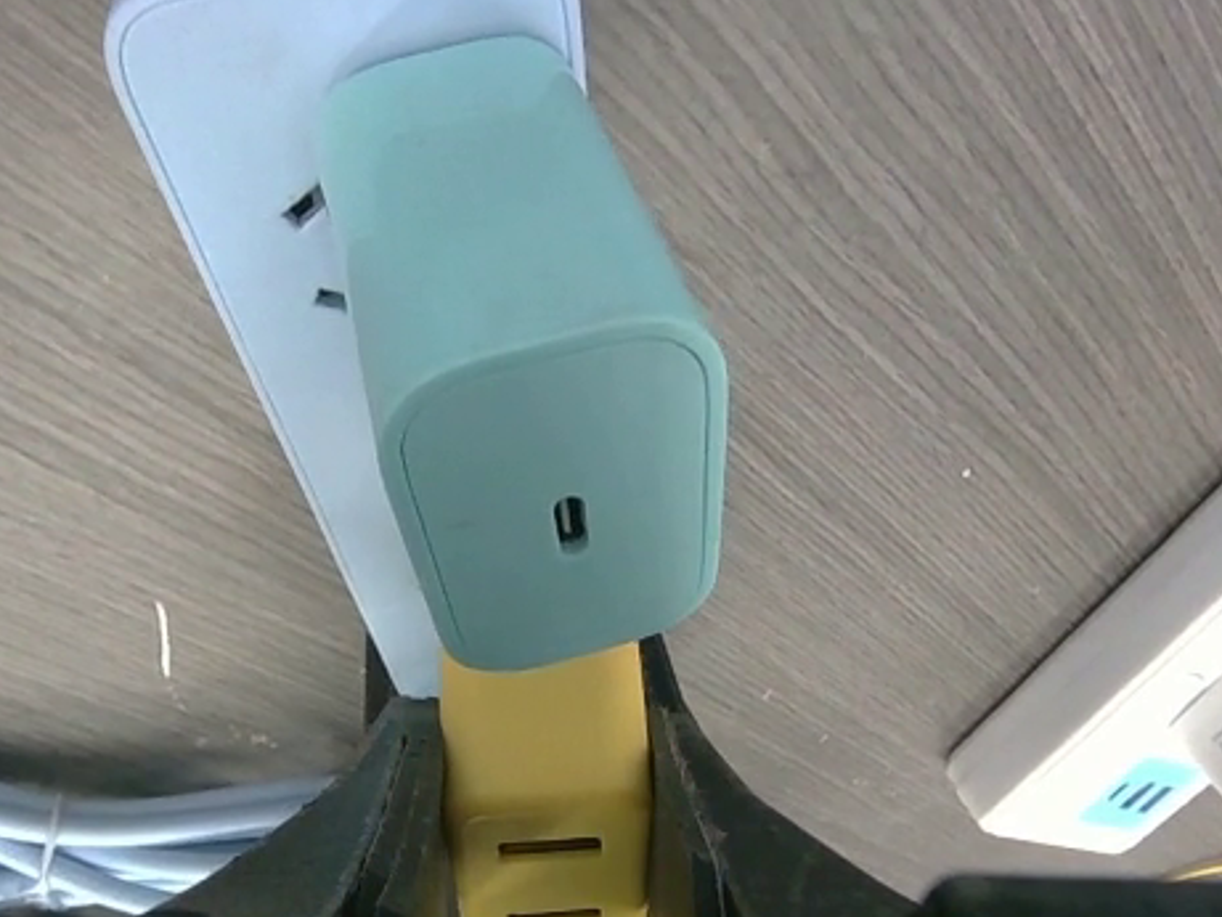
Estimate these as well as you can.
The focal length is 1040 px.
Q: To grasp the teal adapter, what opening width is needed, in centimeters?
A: About 2.7 cm
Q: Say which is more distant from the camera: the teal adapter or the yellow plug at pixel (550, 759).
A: The yellow plug
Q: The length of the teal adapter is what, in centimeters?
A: About 6.2 cm
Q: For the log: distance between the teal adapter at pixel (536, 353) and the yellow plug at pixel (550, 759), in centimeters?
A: About 5.7 cm
